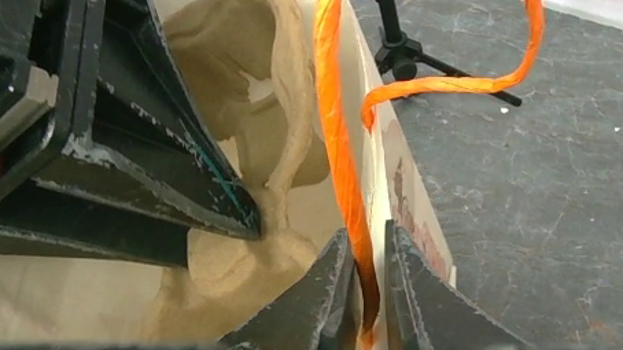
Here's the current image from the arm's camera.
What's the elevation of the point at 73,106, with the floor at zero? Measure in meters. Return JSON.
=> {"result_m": 0.312}
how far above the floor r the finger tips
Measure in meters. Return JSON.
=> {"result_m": 0.277}
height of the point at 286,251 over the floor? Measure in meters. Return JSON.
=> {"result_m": 0.229}
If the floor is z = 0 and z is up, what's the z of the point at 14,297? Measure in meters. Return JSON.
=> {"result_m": 0.248}
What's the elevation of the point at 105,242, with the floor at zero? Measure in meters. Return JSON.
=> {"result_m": 0.250}
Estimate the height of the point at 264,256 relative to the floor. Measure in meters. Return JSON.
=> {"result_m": 0.229}
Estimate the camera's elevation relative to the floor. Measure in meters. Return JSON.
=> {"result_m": 0.402}
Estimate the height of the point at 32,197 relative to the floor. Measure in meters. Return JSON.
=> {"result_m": 0.274}
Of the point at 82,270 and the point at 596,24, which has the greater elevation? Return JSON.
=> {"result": "point at 82,270"}
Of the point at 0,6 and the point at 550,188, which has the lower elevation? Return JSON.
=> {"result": "point at 550,188"}
